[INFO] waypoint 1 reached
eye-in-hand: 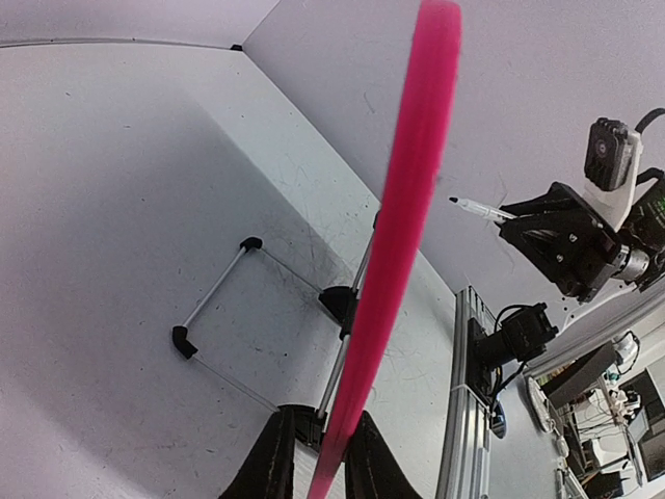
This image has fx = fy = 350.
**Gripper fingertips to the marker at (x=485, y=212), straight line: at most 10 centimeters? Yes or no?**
No

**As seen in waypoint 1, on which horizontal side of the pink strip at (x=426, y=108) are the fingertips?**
left

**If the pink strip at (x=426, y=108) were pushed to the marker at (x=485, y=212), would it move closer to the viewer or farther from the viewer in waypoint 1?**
farther

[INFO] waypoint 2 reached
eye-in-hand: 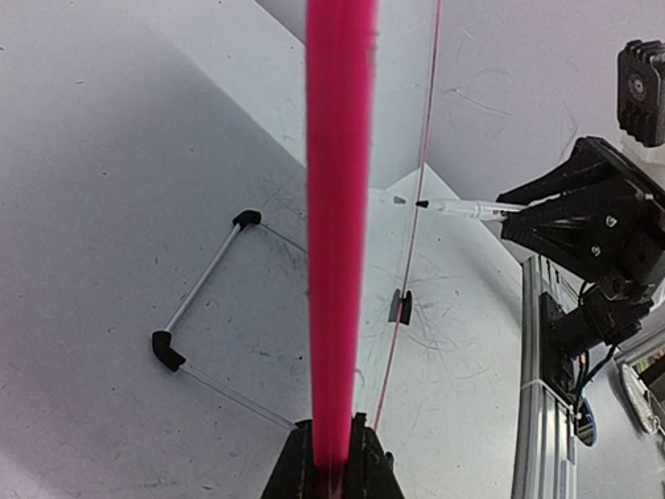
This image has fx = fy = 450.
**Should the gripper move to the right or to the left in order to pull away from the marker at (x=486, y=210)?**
left

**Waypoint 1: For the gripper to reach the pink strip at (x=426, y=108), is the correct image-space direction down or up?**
up

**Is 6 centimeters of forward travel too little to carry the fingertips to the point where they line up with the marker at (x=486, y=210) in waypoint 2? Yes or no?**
Yes

